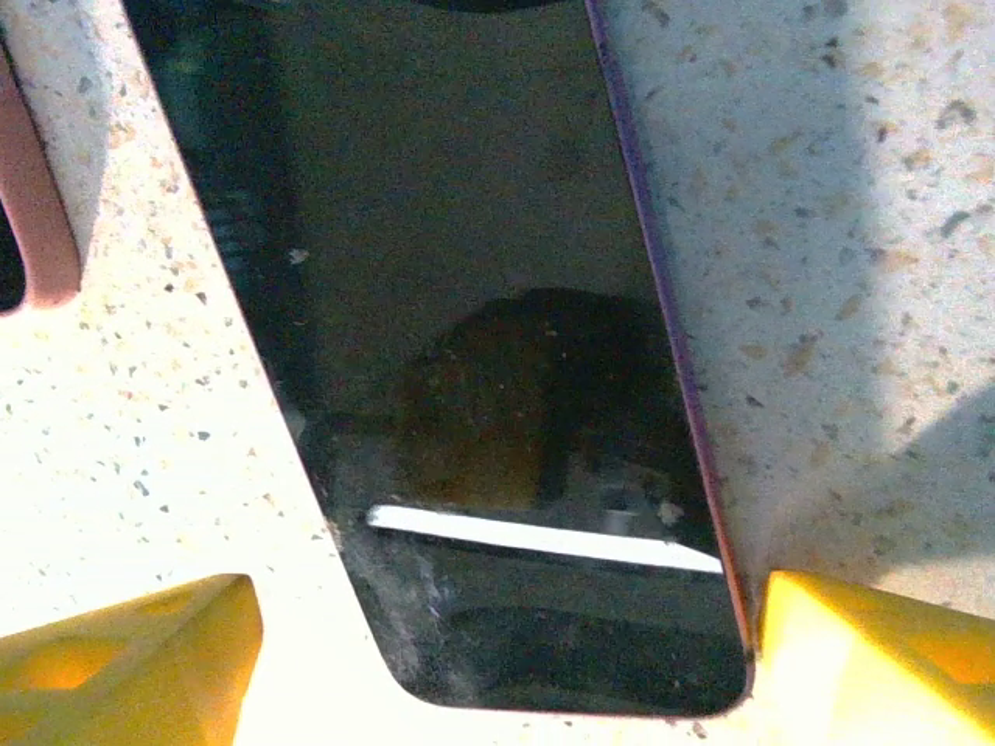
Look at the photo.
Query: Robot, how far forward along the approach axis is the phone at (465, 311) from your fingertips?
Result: 18 mm
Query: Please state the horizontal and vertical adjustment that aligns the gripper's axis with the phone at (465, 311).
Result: 7 mm to the left; 41 mm up
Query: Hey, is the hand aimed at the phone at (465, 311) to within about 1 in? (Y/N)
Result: N
